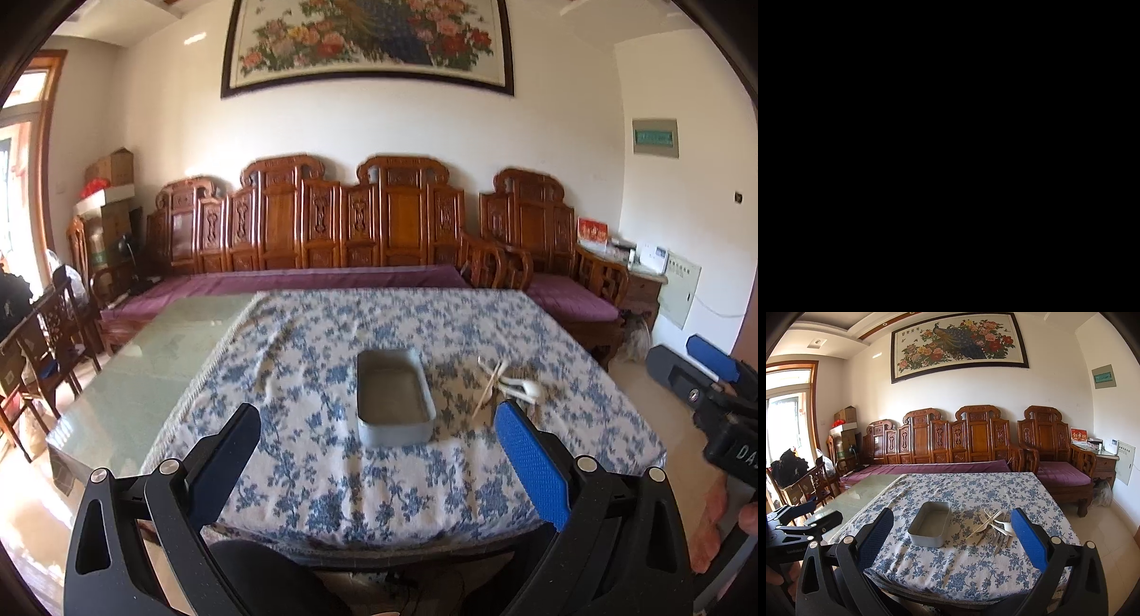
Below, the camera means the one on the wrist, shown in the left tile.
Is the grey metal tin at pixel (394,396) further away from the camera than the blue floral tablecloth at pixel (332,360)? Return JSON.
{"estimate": false}
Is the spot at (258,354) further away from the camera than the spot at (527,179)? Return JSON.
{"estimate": false}
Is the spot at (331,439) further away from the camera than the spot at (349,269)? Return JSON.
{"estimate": false}
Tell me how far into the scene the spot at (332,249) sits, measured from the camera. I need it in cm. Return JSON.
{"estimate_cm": 160}
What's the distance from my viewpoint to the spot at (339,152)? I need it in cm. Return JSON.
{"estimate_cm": 148}
